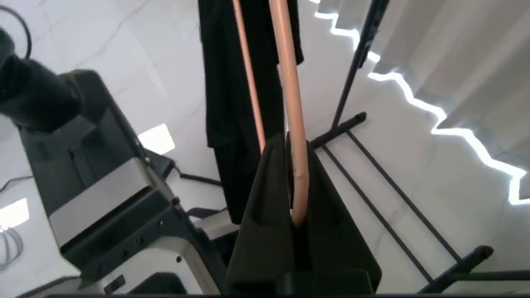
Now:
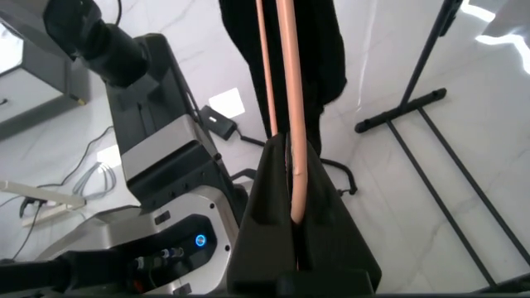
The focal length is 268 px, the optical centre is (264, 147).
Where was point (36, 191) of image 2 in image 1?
out of view
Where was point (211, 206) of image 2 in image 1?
[178, 259]
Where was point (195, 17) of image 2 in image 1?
[117, 53]
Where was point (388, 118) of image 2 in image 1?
[323, 142]
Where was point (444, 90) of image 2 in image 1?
[364, 114]
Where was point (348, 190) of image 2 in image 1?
hidden
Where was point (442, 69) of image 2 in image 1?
[359, 95]
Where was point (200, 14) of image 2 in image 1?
[123, 50]
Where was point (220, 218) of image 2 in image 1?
[190, 272]
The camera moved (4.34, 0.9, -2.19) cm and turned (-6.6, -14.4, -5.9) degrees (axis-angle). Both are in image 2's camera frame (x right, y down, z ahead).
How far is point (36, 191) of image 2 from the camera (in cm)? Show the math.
Match in image 1: out of view, so can't triangulate
Depth ~ 115.9 cm
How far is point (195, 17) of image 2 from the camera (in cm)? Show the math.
Match in image 1: (117, 53)
Lens distortion: small
Without the rotation = (117, 53) rotated by (6.6, 14.4, 5.9) degrees = (202, 17)
Parallax in x = 202 - 195 = 7 px, too small to triangulate
Depth ~ 168.6 cm
